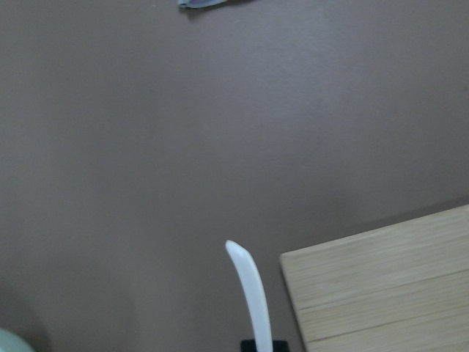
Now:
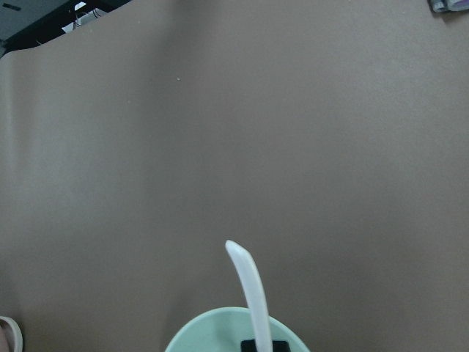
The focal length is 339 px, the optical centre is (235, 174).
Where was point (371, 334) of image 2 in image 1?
[82, 329]
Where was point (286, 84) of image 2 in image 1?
[22, 73]
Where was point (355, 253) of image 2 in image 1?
[74, 252]
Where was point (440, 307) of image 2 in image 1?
[139, 298]
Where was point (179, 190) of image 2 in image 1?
out of view
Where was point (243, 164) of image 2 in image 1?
out of view
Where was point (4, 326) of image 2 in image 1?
out of view
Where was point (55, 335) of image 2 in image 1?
out of view
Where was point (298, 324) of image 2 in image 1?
[21, 326]
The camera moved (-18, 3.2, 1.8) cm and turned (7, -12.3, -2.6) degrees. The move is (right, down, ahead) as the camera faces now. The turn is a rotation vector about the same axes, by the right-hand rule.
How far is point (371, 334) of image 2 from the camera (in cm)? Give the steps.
In image 1: (82, 329)
Lens distortion: small
Without the rotation = (82, 329) rotated by (-7, 12.3, 2.6) degrees = (149, 363)
Disparity in x = 149 - 371 = -222 px
Pixels from centre = 149 - 235 = -86 px
Depth = (focal length * move right - pixels from centre * move ahead) / disparity = (339 * (-18) - (-86) * 1.8) / (-222) = (-6102 - (-154.8)) / (-222) = -5947.2 / (-222) = 26.8 cm
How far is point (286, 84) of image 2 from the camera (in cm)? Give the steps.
In image 1: (22, 73)
Lens distortion: small
Without the rotation = (22, 73) rotated by (-7, 12.3, 2.6) degrees = (120, 118)
Disparity in x = 120 - 286 = -166 px
Pixels from centre = 120 - 235 = -115 px
Depth = (focal length * move right - pixels from centre * move ahead) / disparity = (339 * (-18) - (-115) * 1.8) / (-166) = (-6102 - (-207)) / (-166) = -5895 / (-166) = 35.5 cm
